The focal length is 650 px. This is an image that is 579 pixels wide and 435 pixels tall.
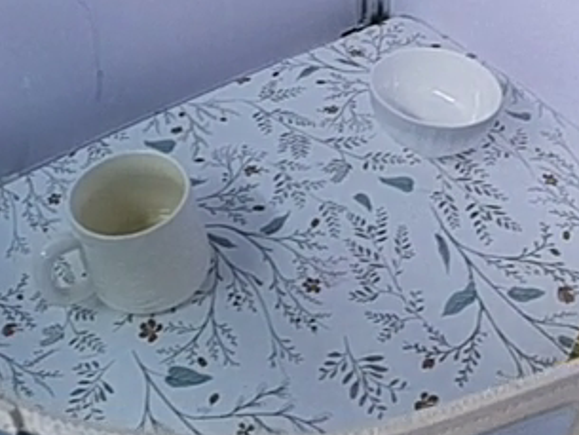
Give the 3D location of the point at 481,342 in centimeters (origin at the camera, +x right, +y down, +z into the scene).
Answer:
(14.1, 8.9, 45.2)

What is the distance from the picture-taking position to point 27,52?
0.585m

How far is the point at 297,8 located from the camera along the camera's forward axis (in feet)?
2.449

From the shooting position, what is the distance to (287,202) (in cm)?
55.3

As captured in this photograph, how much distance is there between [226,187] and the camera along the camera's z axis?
0.567 meters

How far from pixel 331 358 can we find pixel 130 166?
0.663 ft

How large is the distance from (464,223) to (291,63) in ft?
0.904

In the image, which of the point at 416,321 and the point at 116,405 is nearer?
the point at 116,405

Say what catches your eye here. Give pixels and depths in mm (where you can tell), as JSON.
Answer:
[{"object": "cream cup", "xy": [133, 232]}, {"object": "small white bowl", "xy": [437, 94], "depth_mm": 594}]

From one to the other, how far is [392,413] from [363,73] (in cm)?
38.2

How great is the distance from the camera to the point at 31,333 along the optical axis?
0.466m

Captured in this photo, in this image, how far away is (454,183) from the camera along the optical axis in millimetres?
562

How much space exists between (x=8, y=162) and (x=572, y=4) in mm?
593

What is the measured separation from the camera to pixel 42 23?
57.8 cm

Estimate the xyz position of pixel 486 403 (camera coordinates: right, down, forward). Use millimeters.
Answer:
(26, 23, 78)

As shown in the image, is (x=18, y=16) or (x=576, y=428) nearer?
(x=576, y=428)

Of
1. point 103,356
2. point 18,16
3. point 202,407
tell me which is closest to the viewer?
point 202,407

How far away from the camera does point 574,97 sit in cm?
60.2
